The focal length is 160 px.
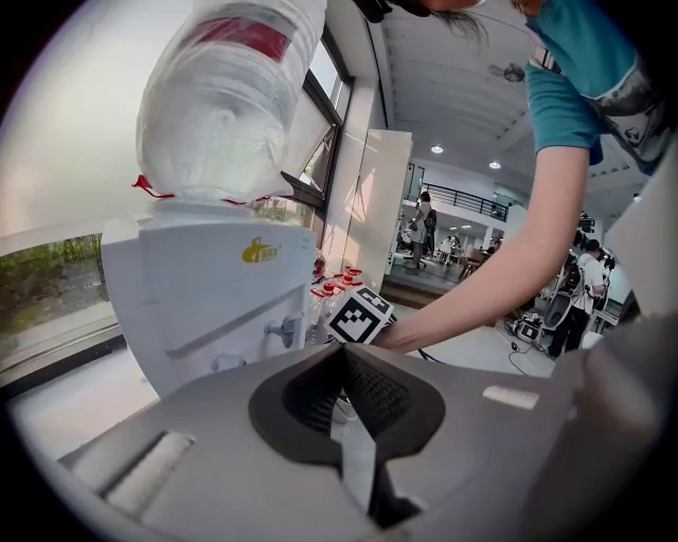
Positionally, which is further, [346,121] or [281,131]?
[346,121]

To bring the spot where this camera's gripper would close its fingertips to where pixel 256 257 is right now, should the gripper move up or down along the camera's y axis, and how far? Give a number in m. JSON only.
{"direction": "up", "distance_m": 0.066}

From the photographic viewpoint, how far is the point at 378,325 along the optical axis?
8.08 inches

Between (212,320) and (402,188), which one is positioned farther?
(402,188)

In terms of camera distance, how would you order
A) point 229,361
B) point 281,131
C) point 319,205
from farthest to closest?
point 319,205 → point 281,131 → point 229,361

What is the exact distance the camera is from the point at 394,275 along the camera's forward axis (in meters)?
2.525

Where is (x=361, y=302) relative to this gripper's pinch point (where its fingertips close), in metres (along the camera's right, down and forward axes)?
(0.020, -0.008, 0.108)

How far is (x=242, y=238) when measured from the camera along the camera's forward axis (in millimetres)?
143

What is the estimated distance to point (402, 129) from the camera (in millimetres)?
2168

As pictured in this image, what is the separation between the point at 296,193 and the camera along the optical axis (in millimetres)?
1053

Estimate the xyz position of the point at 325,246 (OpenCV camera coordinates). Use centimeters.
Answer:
(-15.1, -22.6, 153.8)

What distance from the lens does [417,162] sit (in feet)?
16.382

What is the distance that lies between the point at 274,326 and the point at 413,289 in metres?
2.283

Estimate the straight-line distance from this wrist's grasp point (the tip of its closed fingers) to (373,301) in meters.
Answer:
0.129

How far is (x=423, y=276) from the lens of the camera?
2762 millimetres

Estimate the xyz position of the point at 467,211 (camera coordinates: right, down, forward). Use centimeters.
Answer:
(516.8, -238.3, 534.2)

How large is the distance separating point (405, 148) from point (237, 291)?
162.7cm

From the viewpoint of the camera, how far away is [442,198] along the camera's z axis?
5610 mm

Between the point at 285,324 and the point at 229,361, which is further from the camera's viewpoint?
the point at 285,324

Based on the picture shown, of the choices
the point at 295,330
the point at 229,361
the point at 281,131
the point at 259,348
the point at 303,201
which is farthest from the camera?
the point at 303,201

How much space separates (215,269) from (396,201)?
1.435m

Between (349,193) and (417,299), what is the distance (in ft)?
5.435

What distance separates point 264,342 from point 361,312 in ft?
0.602

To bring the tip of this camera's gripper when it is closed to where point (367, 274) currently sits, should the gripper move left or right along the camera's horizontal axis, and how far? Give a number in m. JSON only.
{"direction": "right", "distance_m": 0.235}

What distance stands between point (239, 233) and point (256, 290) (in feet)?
0.241

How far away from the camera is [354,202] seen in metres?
1.398

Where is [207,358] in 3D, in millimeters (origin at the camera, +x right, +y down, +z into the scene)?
(-149, 99, 133)
